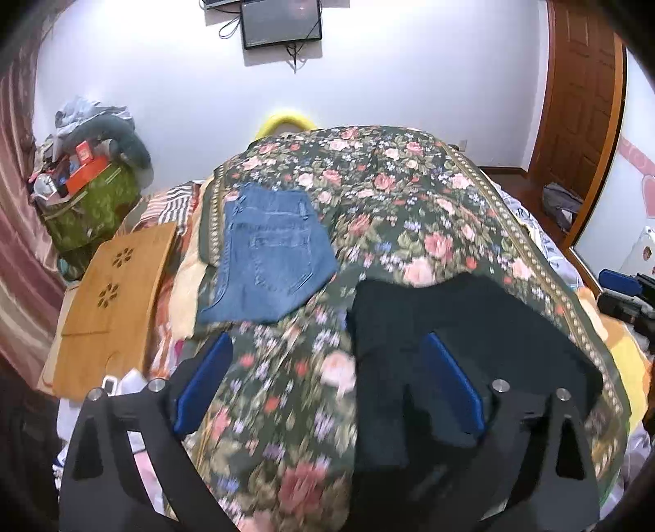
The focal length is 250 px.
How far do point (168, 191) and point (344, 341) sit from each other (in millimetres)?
889

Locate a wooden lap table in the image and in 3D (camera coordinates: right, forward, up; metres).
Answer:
(115,295), at (-0.492, 0.423, -0.071)

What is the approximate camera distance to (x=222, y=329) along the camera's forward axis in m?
0.345

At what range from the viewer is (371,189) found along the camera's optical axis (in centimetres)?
55.3

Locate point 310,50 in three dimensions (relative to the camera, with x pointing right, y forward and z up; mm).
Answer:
(-92, 964, 1127)

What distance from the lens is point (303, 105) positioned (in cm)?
119.7

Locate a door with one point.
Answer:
(581, 102)

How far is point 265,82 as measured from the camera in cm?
105.1

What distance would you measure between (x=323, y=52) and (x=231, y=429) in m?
1.521

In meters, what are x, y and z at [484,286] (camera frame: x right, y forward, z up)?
(0.186, 0.260, -0.027)

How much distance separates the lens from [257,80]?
103.5 cm

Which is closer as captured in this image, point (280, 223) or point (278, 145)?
point (280, 223)

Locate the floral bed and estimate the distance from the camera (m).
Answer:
(389, 197), 0.462 m

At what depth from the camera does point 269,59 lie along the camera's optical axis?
960mm

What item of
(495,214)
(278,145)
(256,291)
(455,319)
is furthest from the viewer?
(278,145)

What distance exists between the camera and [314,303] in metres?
0.333

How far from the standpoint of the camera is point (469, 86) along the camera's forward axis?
1199 millimetres

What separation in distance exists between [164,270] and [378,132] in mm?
692

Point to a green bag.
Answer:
(90, 205)

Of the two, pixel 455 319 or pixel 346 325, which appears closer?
pixel 455 319

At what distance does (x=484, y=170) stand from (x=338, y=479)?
2.242 metres
